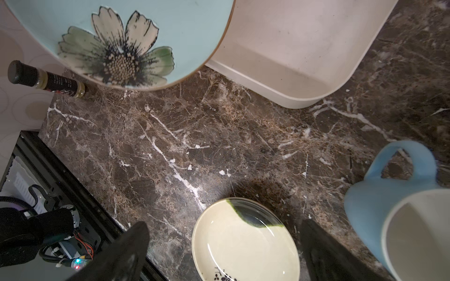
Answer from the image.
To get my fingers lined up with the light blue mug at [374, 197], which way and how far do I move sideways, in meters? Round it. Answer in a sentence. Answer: The arm's lateral step to align the jaws with the light blue mug at [374, 197] is 0.14 m to the right.
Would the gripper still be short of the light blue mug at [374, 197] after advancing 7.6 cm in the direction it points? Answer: No
